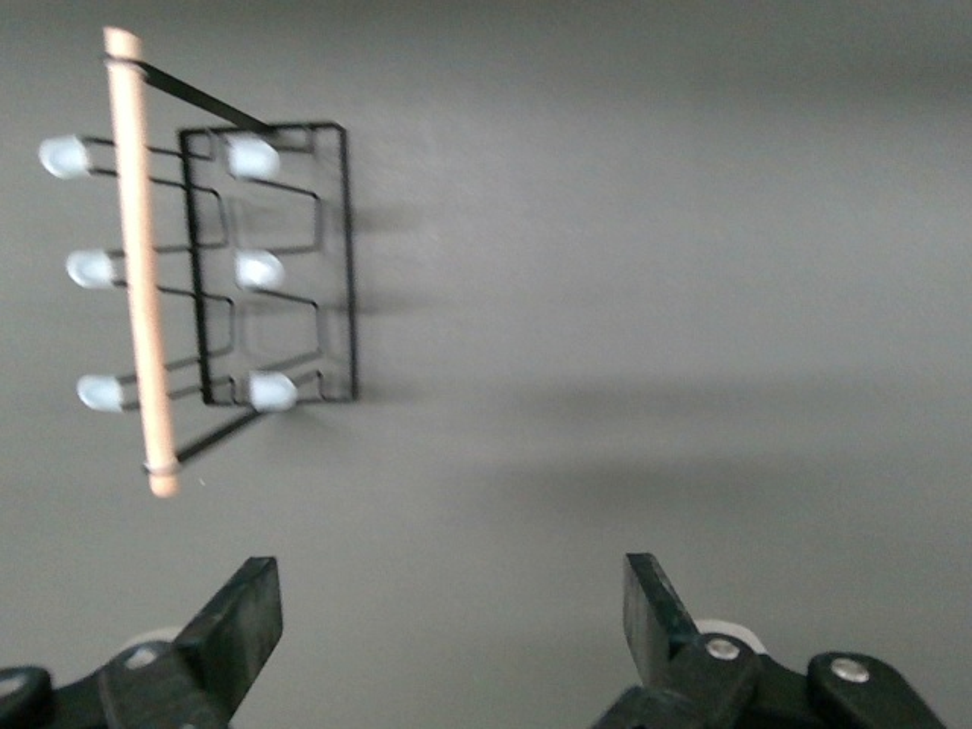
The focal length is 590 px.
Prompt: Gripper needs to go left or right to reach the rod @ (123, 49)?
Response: Left

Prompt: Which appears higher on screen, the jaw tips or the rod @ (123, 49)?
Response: The rod @ (123, 49)

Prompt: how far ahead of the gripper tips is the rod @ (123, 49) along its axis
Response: 15 cm

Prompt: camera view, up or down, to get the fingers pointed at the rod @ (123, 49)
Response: Up

